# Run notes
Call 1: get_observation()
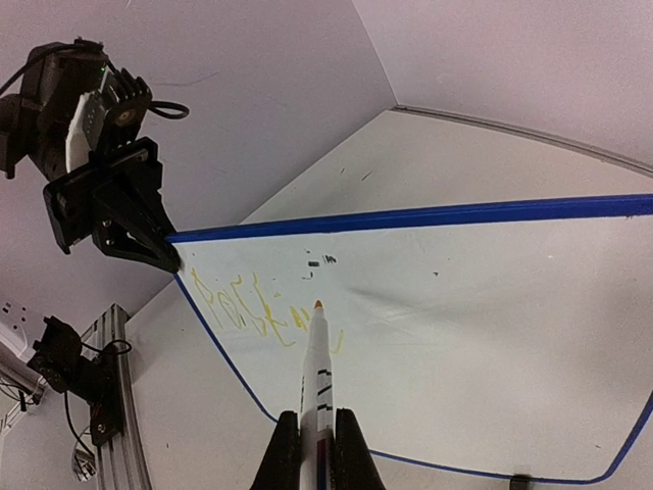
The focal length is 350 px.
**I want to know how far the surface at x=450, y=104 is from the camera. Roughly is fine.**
614 mm

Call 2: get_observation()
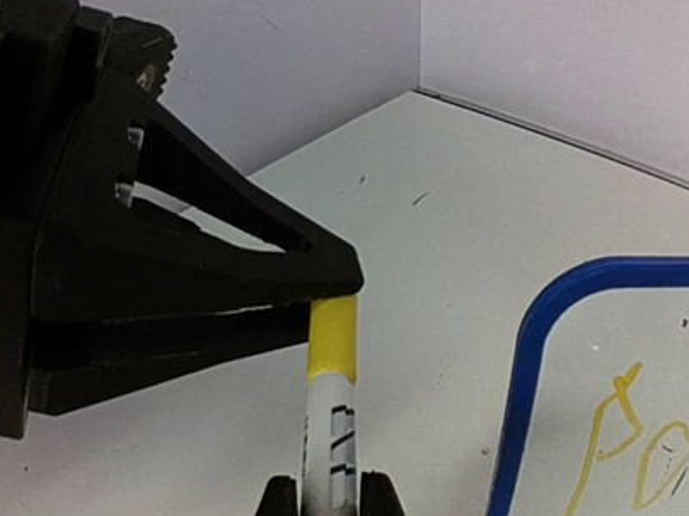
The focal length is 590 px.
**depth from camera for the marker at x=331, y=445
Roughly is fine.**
105 mm

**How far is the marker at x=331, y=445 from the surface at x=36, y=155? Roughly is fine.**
78 mm

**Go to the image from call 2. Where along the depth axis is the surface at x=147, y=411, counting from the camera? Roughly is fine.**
355 mm

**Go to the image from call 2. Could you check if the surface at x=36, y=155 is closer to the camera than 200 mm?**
yes

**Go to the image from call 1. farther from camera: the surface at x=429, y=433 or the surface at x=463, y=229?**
the surface at x=429, y=433

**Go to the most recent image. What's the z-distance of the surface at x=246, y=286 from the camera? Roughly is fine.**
119 mm

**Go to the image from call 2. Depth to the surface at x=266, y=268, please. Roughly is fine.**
124 mm

